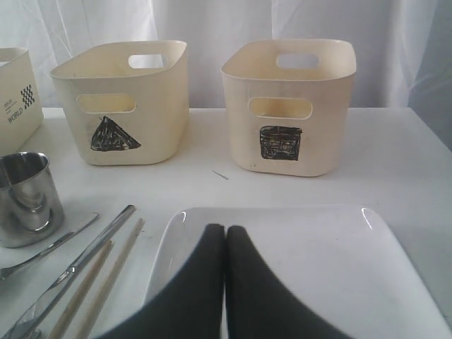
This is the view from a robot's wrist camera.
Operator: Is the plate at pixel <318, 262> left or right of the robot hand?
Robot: Right
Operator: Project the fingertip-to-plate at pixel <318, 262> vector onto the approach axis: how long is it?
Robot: About 20.3cm
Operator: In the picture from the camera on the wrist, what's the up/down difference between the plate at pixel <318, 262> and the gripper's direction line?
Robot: 16.2cm down
